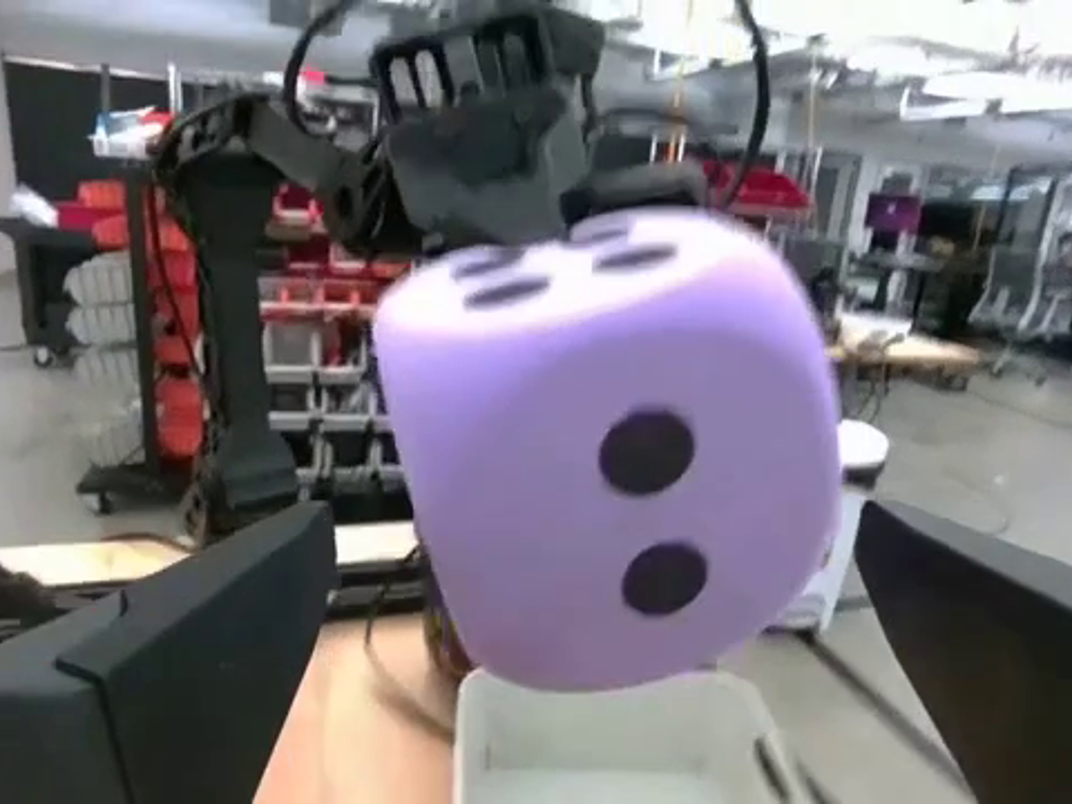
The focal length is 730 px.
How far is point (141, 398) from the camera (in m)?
2.50
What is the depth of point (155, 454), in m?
2.55
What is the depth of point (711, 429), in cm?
12.1
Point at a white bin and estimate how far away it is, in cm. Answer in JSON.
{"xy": [666, 740], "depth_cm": 50.6}
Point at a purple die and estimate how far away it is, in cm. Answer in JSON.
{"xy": [606, 376], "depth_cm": 11.3}
